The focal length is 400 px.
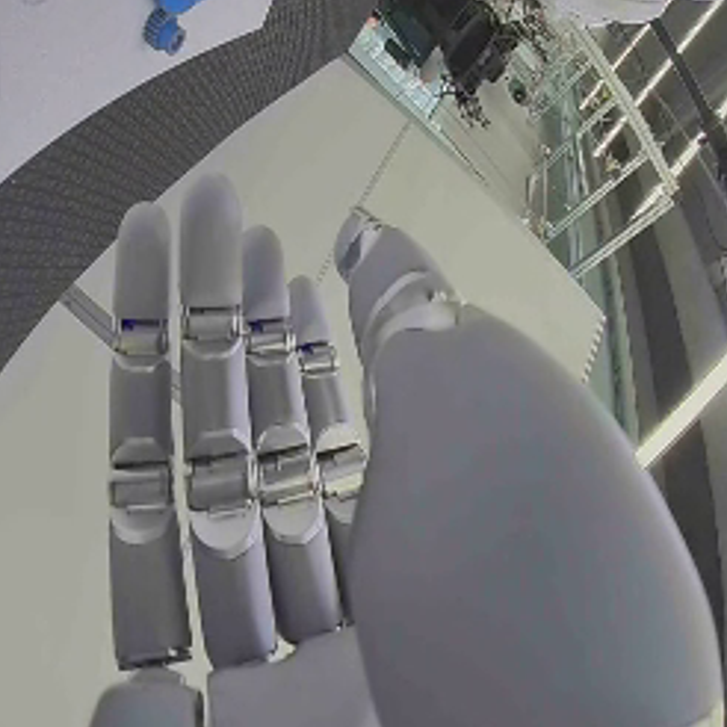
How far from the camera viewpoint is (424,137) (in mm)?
1204

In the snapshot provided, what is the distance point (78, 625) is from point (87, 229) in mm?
734

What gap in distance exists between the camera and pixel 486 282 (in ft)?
4.253

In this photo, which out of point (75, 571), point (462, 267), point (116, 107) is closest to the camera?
point (116, 107)

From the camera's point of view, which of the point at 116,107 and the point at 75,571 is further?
the point at 75,571

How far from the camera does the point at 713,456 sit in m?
1.777

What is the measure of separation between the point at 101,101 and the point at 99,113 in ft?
0.049

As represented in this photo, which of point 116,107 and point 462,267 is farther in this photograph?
point 462,267

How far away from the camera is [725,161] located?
49.9 cm

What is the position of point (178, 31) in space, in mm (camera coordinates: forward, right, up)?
(194, -112, 156)

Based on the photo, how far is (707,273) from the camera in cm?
205.9

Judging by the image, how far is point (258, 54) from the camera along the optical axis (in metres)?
0.372

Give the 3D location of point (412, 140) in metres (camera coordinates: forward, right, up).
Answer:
(1.211, 0.147, 0.576)

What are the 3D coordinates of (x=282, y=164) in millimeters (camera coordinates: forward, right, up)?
(1138, -248, 475)

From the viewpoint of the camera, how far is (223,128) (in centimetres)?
42.4

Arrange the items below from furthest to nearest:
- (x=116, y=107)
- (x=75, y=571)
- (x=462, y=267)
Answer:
(x=462, y=267)
(x=75, y=571)
(x=116, y=107)

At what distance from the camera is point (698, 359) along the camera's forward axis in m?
1.966

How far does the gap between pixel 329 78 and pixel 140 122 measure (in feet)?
3.411

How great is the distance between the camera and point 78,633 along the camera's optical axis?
64.8 cm

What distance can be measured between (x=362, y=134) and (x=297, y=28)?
0.851m

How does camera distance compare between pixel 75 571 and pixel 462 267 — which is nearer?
pixel 75 571

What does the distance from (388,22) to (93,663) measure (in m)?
1.990

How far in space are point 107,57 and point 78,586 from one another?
810mm
